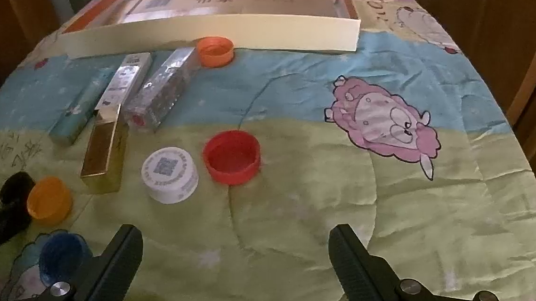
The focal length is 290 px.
Question: in the image, relative to the gold box at pixel (x=105, y=152), is the red cap at pixel (x=232, y=155) left or right?
(a) right (b) left
Answer: a

Question: How must the white cap at pixel (x=170, y=174) translate in the camera frame (left/right, up/down, forward/back) to arrive where the teal box at pixel (x=76, y=113) is?
(a) 89mm left, 41mm down, 51mm forward (b) 89mm right, 41mm down, 51mm forward (c) 89mm right, 41mm up, 51mm forward (d) 89mm left, 41mm up, 51mm forward
Answer: d

Question: In terms of width, is the white cap at pixel (x=170, y=174) smaller than 10mm?
(a) Yes (b) No
Answer: b

Question: State whether the gold box at pixel (x=105, y=152) lies to the right or left of the shallow open cardboard tray at pixel (x=215, y=35) as seen in the image.
(a) left (b) right
Answer: a

